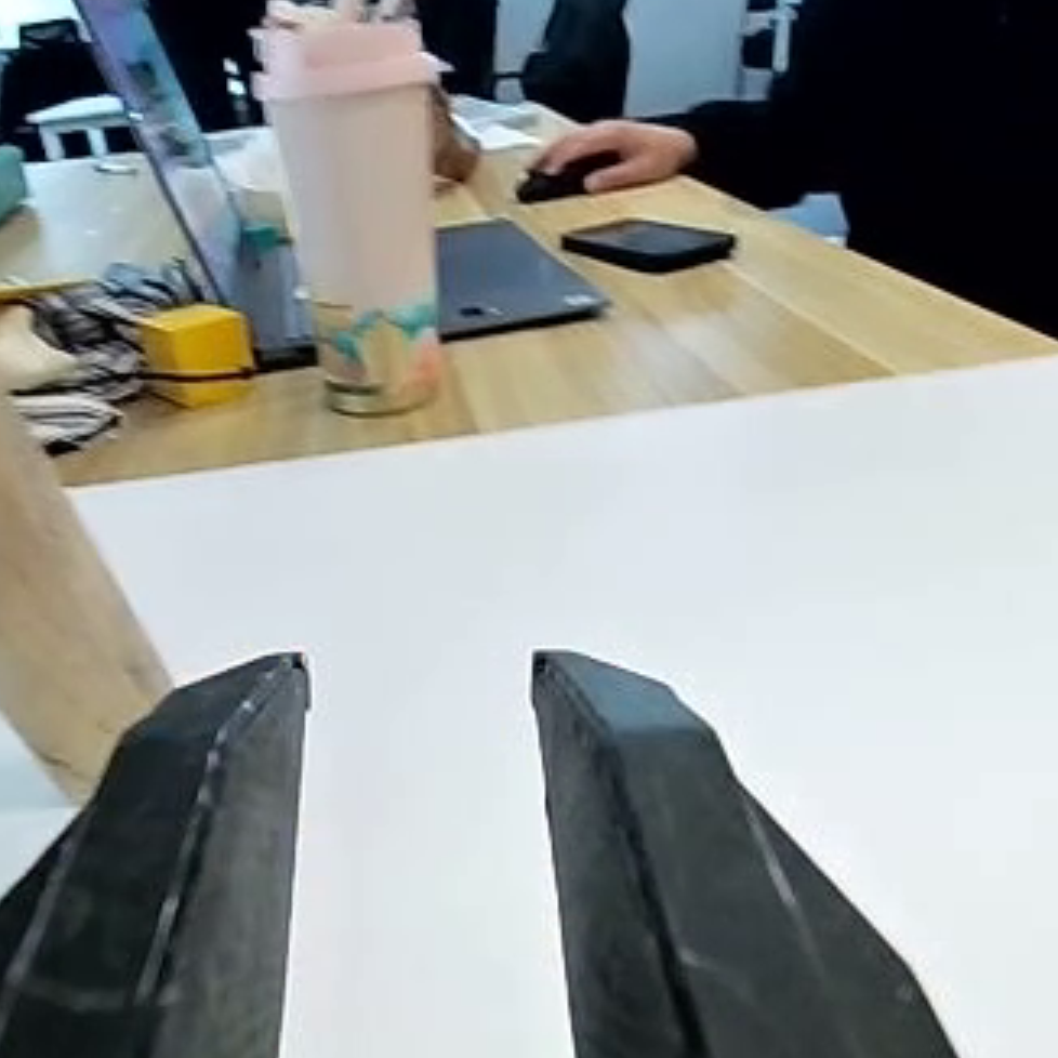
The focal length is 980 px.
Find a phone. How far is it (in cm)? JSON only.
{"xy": [637, 245], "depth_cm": 79.3}
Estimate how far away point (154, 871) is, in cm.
6.4
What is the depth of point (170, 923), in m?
0.061
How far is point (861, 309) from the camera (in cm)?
64.3
